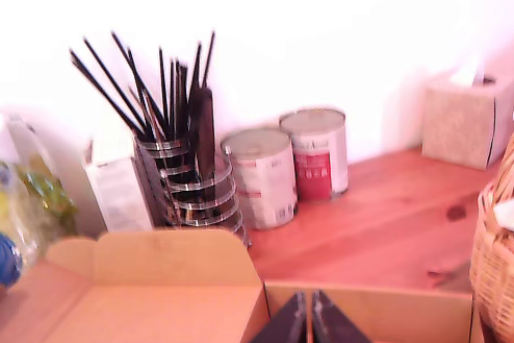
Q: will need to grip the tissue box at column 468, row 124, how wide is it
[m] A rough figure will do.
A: 0.14 meters
